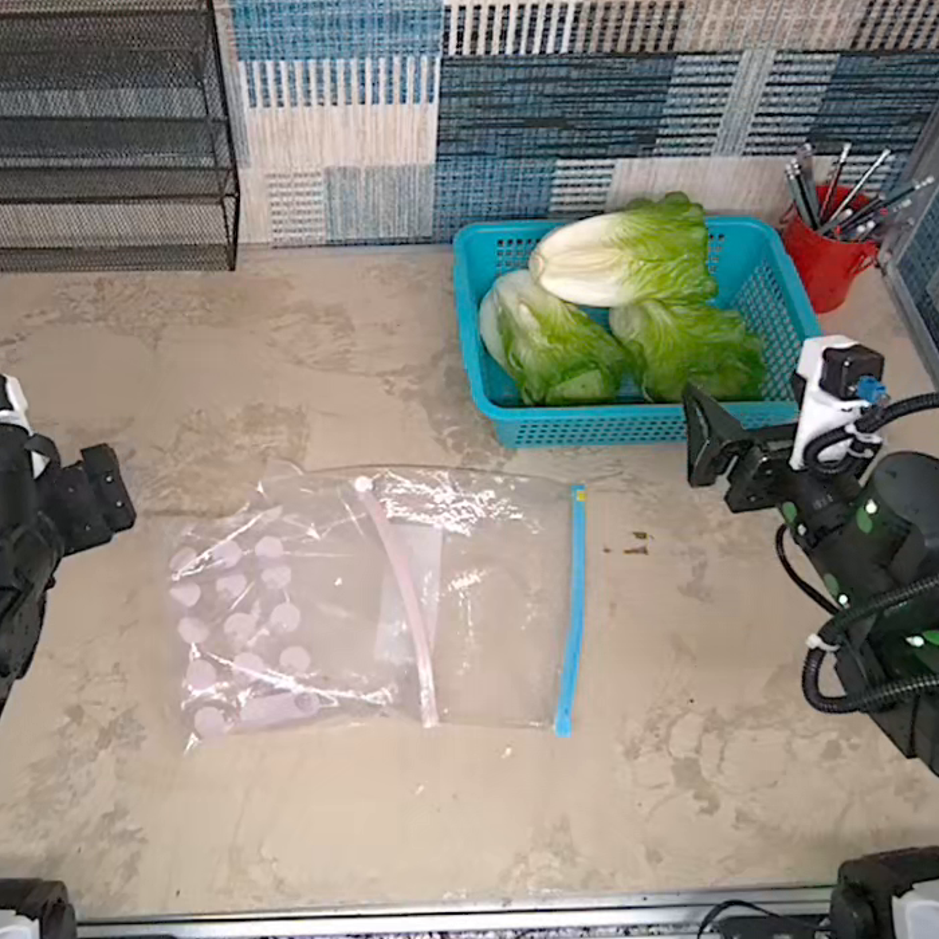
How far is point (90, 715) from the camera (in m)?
0.884
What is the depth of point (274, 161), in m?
1.173
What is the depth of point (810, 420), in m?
0.701
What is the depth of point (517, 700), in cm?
88.2
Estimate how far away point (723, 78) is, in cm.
110.1
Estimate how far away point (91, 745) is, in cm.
86.9
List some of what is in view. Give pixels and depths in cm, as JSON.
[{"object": "clear pink-zip lettuce bag", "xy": [314, 597], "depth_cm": 93.0}, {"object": "clear blue-zip bag", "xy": [487, 574], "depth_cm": 96.3}, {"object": "red utensil cup", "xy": [824, 248], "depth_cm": 108.8}, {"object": "black wire shelf rack", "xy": [43, 116], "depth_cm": 111.3}]
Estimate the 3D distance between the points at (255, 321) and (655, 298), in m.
0.444
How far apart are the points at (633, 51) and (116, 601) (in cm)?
76.3
